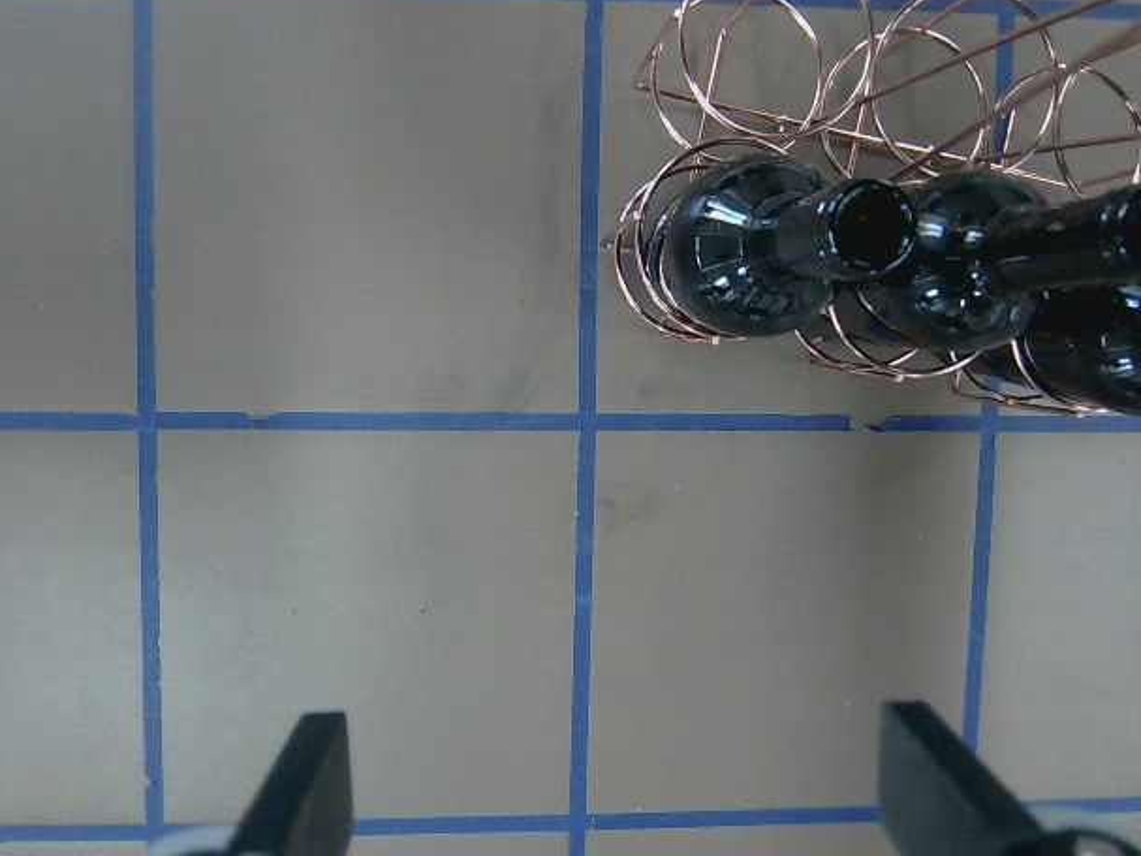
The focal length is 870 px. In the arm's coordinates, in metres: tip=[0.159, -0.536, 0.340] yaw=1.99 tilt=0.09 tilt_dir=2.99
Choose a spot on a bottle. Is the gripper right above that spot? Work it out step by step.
Bottle: pixel (754, 243)
Spot straight below the gripper: (539, 496)
Error right in the picture ≈ 0.072 m
Error up in the picture ≈ 0.112 m
Picture right, in the arm's axes = (cos(yaw), sin(yaw)) = (cos(1.99), sin(1.99)) = (-0.407, 0.913)
Picture up, in the arm's axes = (-sin(yaw), cos(yaw)) = (-0.913, -0.407)
Move = error right * picture right + error up * picture up = 0.072 * (-0.407, 0.913) + 0.112 * (-0.913, -0.407) = (-0.132, 0.020) m
Goal = tip + move = (0.159, -0.536) + (-0.132, 0.020) = (0.027, -0.516) m
Length of the move = sqrt((-0.132)^2 + 0.020^2) = 0.134 m
Lined up (within 0.02 m)? 0.134 >= 0.02, so no
